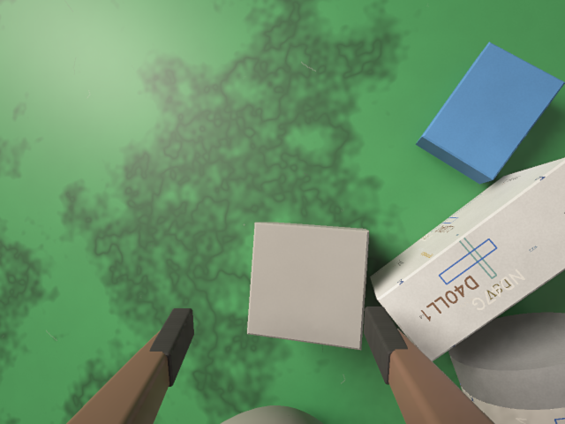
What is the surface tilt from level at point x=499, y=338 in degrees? 90
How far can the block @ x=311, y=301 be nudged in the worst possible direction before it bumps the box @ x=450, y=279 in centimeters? 0.4
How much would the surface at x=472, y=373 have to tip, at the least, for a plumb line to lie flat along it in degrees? 30
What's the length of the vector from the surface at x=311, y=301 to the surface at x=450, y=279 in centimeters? 5.8
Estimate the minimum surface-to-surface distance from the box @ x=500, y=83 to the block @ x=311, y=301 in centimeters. 5.5
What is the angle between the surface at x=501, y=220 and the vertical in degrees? 90
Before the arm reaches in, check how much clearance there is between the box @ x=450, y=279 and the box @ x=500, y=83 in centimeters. 0.4
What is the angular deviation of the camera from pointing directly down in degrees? 11
